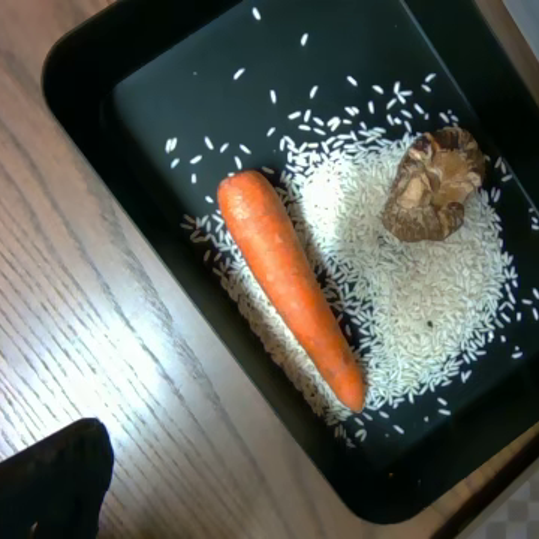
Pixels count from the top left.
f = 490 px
Measured at the fingertips, my distance to the black tray @ (x=139, y=89) is 22.1 cm.
Relative to the end effector, the carrot @ (x=253, y=210) falls on the left.
